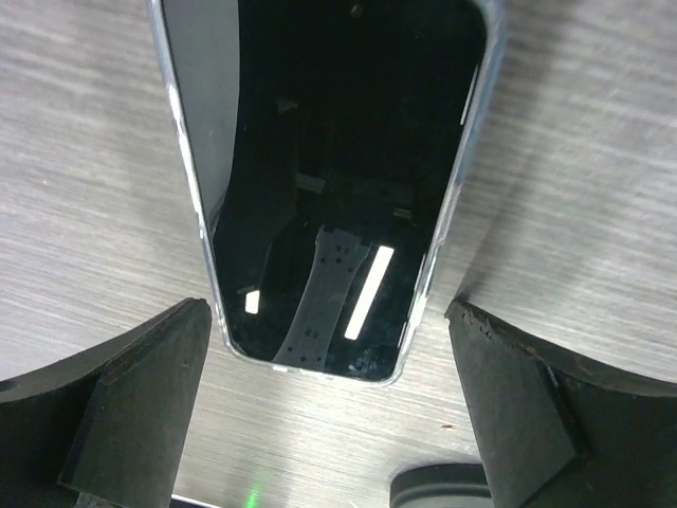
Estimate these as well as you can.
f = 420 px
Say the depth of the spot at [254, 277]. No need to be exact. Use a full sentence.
The camera is separated from the spot at [254, 277] by 15 centimetres.
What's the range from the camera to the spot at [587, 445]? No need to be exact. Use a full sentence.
The range from the camera to the spot at [587, 445] is 7 centimetres.
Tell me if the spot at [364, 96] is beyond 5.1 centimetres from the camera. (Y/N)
Y
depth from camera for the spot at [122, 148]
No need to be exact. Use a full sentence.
From where the picture was taken, the spot at [122, 148] is about 13 centimetres away.
